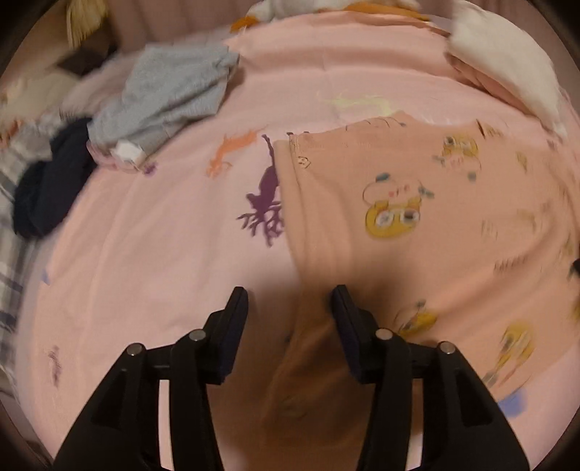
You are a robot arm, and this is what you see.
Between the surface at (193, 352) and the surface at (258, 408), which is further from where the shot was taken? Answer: Probably the surface at (258, 408).
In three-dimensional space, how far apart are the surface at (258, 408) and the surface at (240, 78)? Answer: They're about 0.425 meters apart.
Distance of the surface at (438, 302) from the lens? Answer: It's 0.093 meters away.
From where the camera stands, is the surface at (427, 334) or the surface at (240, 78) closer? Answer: That would be the surface at (427, 334).
